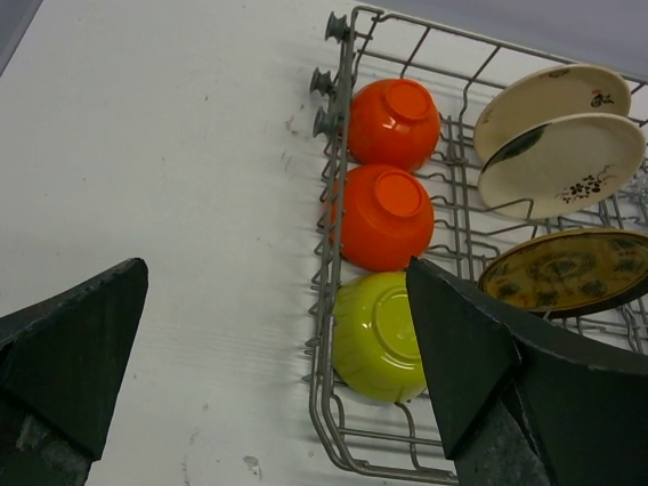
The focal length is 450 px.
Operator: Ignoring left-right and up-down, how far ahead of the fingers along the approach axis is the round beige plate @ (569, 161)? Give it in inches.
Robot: about 10.2 in
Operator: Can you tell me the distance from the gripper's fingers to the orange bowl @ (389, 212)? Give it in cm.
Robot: about 26.1 cm
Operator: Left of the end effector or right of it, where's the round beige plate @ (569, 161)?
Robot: right
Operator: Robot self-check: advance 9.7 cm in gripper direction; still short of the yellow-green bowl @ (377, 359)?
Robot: no
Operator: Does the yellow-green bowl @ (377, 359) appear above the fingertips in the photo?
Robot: no
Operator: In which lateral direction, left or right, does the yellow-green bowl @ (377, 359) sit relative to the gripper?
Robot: right
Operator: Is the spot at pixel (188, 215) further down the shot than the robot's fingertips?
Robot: no
